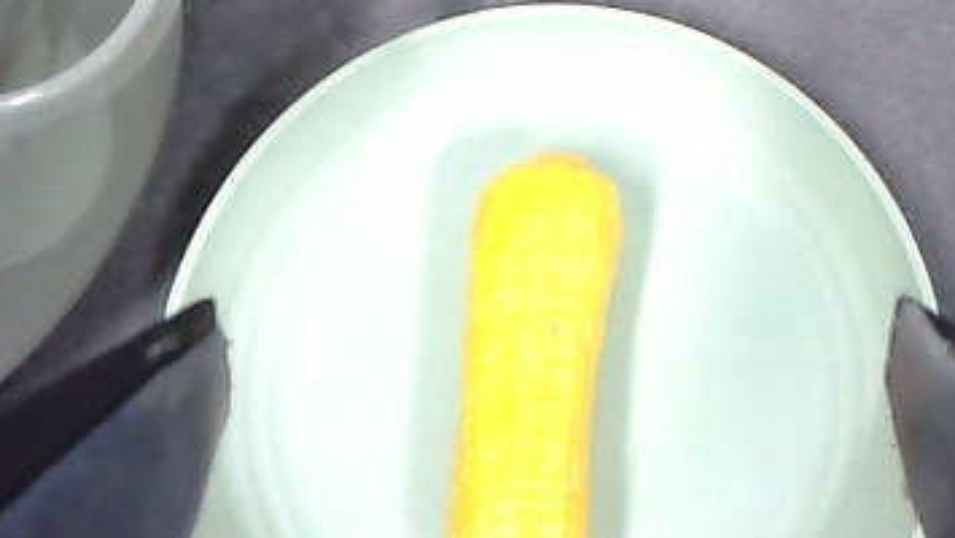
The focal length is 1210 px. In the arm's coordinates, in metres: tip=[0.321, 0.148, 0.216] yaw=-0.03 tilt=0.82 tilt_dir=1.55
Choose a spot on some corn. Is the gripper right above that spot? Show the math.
Corn: pixel (533, 407)
Spot straight below the gripper: (556, 516)
Error right in the image ≈ -0.005 m
Error up in the image ≈ 0.025 m
Image right, in the arm's axes = (cos(yaw), sin(yaw)) = (cos(-0.03), sin(-0.03)) = (1.000, -0.030)
Image up, in the arm's axes = (-sin(yaw), cos(yaw)) = (0.030, 1.000)
Move = error right * image right + error up * image up = -0.005 * (1.000, -0.030) + 0.025 * (0.030, 1.000) = (-0.004, 0.025) m
New position = tip + move = (0.321, 0.148) + (-0.004, 0.025) = (0.317, 0.173) m
Distance to move = sqrt((-0.004)^2 + 0.025^2) = 0.025 m
Lined up (within 0.02 m)? 0.025 >= 0.02, so no
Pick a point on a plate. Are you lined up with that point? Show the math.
Plate: pixel (781, 235)
Spot straight below the gripper: (556, 516)
Error right in the image ≈ 0.063 m
Error up in the image ≈ 0.078 m
Image right, in the arm's axes = (cos(yaw), sin(yaw)) = (cos(-0.03), sin(-0.03)) = (1.000, -0.030)
Image up, in the arm's axes = (-sin(yaw), cos(yaw)) = (0.030, 1.000)
Move = error right * image right + error up * image up = 0.063 * (1.000, -0.030) + 0.078 * (0.030, 1.000) = (0.065, 0.076) m
New position = tip + move = (0.321, 0.148) + (0.065, 0.076) = (0.386, 0.224) m
Distance to move = sqrt(0.065^2 + 0.076^2) = 0.100 m
Lined up (within 0.02 m)? 0.100 >= 0.02, so no
